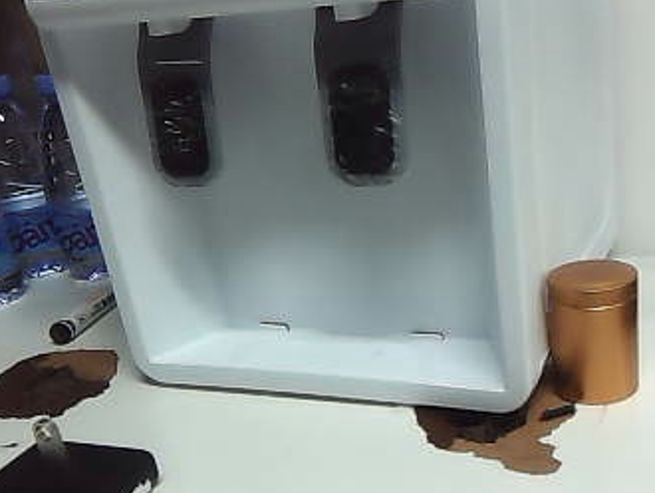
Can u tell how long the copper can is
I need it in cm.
Approximately 7.4 cm.
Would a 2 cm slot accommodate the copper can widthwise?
no
